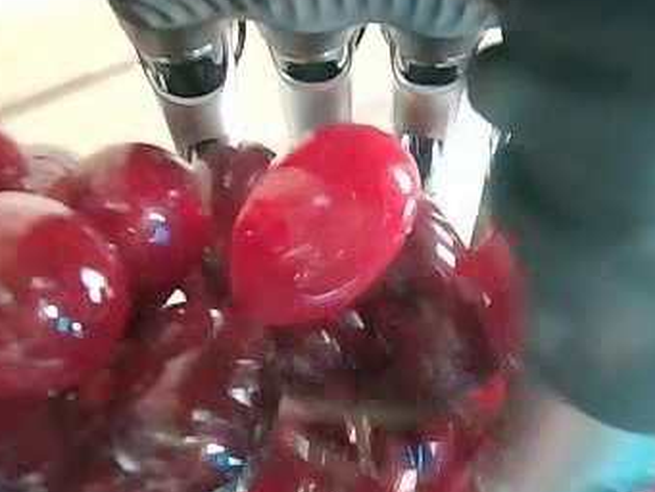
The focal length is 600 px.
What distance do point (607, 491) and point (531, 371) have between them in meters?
0.026

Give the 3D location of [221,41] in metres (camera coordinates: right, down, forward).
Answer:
(-0.022, -0.042, 0.135)

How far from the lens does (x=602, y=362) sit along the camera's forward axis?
0.069 m

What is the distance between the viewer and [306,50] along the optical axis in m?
0.141

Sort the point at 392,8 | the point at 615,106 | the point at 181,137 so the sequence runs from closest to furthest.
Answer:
1. the point at 615,106
2. the point at 392,8
3. the point at 181,137

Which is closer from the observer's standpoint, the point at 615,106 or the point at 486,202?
the point at 615,106

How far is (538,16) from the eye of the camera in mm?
55

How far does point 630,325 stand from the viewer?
64mm

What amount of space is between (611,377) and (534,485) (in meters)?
0.028

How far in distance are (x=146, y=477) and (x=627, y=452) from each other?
0.070 metres

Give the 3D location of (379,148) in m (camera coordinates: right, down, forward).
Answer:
(0.008, -0.014, 0.089)

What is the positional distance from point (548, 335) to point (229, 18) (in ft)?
0.220

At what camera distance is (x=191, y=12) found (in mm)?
97

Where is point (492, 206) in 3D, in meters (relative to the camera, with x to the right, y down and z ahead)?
(0.020, -0.005, 0.072)

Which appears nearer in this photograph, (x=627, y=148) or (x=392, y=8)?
(x=627, y=148)

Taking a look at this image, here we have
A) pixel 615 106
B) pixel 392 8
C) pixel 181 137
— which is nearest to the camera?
pixel 615 106

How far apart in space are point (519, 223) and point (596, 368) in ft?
0.068

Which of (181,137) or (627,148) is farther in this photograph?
(181,137)

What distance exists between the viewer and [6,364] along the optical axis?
0.290ft

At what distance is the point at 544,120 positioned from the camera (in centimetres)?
5.9

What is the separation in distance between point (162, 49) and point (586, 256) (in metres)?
0.097

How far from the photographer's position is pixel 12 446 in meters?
0.089

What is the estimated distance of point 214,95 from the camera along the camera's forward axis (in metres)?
0.138
